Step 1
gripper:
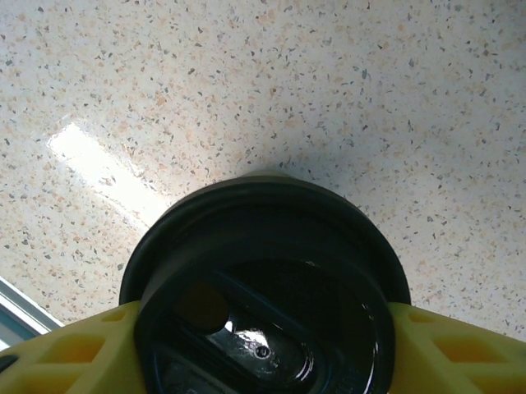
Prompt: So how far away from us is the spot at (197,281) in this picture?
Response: I'd estimate 8 cm.

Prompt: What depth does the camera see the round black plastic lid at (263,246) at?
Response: Its depth is about 7 cm.

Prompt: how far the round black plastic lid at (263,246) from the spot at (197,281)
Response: I'd say 2 cm.

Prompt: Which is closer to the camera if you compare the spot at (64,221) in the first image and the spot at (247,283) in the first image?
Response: The spot at (247,283) in the first image is nearer the lens.

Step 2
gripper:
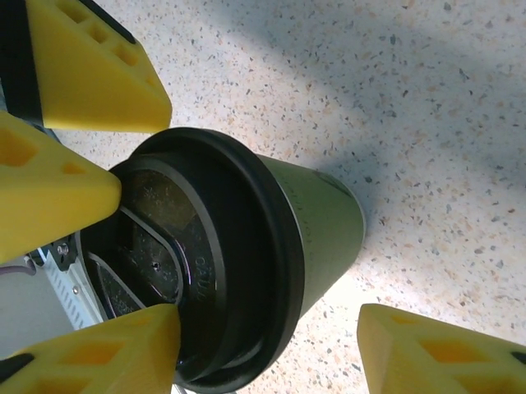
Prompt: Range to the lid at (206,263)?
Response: Close to 8 cm.

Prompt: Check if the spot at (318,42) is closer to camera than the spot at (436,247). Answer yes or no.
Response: no

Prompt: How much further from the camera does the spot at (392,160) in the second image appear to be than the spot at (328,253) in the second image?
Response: It's 5 cm farther away.

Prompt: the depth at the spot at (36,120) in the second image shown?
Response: Roughly 14 cm.

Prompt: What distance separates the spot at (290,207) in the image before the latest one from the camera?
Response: It's roughly 9 cm from the lens.

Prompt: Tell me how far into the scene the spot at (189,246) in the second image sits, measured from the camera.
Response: 9 cm, roughly.

